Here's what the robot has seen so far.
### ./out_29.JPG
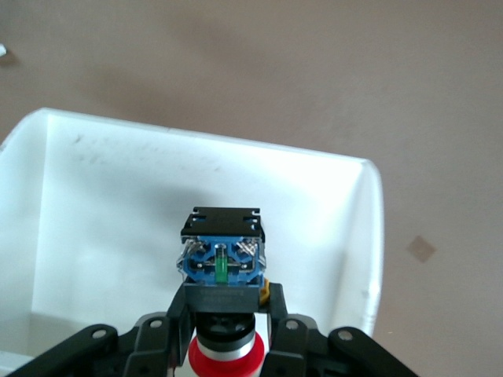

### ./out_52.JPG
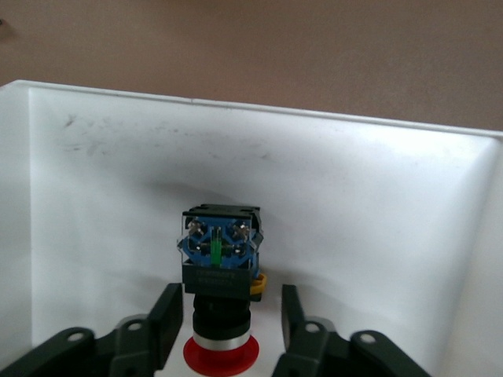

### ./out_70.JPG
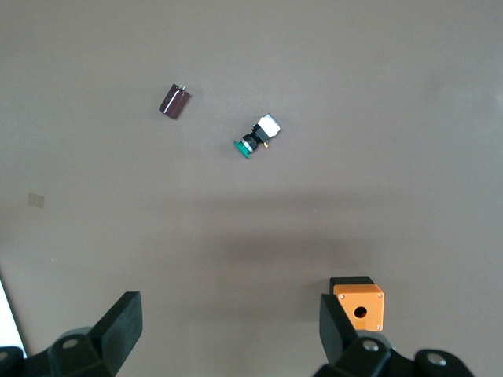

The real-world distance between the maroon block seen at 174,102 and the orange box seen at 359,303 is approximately 46.0 cm.
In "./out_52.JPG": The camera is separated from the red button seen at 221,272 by 13.6 cm.
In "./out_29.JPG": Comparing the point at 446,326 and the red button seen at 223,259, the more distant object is the point at 446,326.
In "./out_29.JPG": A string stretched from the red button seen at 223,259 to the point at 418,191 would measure 31.4 cm.
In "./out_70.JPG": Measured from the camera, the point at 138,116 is 52.9 cm away.
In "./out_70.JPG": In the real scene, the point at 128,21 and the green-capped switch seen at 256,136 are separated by 28.9 cm, point to point.
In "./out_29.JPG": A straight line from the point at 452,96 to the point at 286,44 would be 20.3 cm long.
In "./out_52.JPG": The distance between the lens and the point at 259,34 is 27.9 cm.
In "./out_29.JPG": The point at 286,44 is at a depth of 35.5 cm.
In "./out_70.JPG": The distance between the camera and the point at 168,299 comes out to 58.1 cm.
